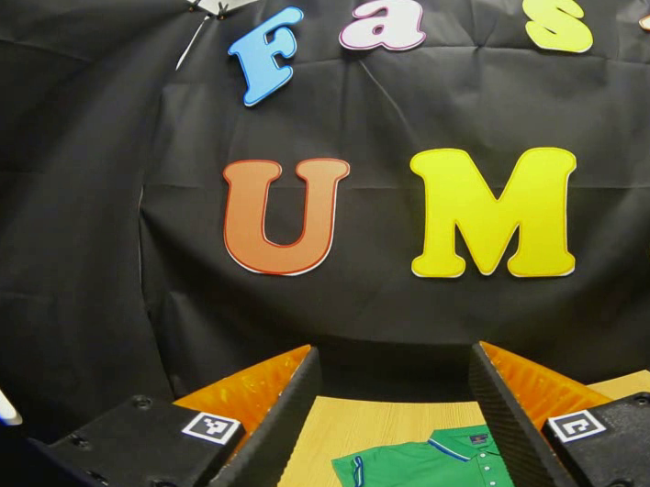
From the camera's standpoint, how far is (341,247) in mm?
547

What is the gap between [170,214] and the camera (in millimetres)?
674

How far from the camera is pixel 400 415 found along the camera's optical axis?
0.461m

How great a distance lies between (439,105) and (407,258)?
342 mm

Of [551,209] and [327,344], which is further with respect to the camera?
[327,344]

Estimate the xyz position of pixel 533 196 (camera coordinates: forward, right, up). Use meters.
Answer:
(0.417, 0.365, 0.090)

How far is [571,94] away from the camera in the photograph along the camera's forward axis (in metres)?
0.362

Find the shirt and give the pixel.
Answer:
(438, 486)

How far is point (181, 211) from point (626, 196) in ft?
3.274

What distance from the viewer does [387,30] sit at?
19.15 inches

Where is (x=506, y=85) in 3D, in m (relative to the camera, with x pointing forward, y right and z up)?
(0.415, 0.336, 0.355)

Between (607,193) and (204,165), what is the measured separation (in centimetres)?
88.0

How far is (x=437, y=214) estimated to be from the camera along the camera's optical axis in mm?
483

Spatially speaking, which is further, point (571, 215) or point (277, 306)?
point (277, 306)

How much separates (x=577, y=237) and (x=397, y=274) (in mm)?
352

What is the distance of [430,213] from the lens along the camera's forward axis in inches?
19.20

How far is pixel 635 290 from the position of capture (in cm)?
35.6
